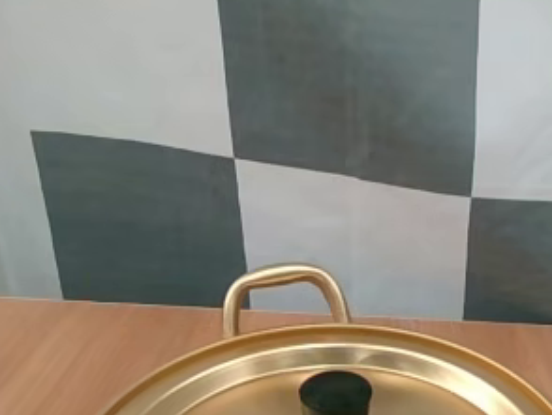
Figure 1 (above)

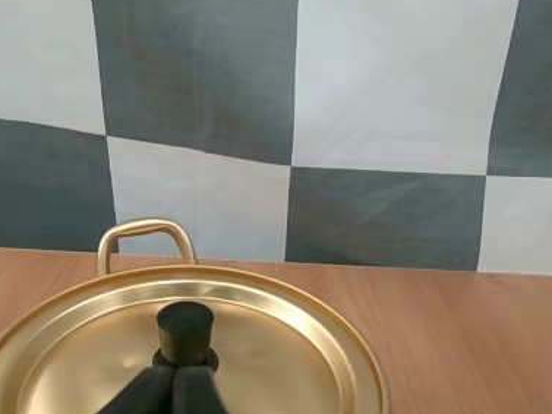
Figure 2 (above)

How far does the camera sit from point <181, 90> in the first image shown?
The camera is 490 millimetres from point <181, 90> in the first image shown.

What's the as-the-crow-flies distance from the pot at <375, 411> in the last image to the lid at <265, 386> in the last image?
Close to 47 millimetres.

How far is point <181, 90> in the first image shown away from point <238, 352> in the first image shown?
roughly 241 millimetres

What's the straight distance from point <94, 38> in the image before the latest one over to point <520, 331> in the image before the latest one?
The distance is about 325 millimetres.

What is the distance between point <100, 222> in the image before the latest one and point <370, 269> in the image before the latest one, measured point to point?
It's about 205 millimetres.

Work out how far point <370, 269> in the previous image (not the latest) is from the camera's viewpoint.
That's 476 millimetres.

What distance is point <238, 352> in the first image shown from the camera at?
Around 291 millimetres.

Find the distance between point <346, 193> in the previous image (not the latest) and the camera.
466 millimetres or so.

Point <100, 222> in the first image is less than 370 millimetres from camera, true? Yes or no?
No.

